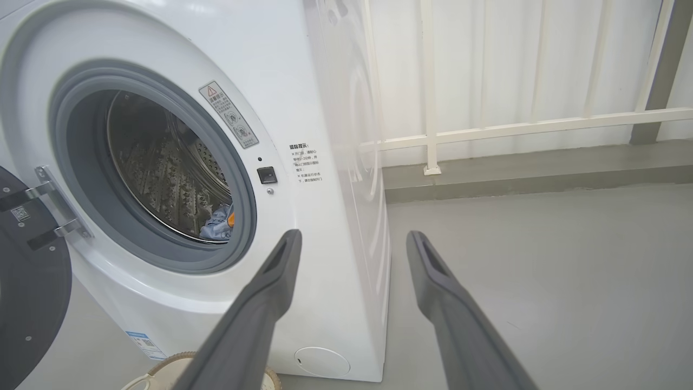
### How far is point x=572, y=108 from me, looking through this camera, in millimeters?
approx. 872 mm

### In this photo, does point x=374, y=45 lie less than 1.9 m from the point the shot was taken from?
yes

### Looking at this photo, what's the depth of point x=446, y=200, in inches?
approx. 38.8 in

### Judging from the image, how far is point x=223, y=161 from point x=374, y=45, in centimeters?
approx. 73.0 cm

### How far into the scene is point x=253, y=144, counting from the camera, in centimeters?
approx. 31.3 cm

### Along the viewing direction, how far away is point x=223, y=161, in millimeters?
approx. 328 mm

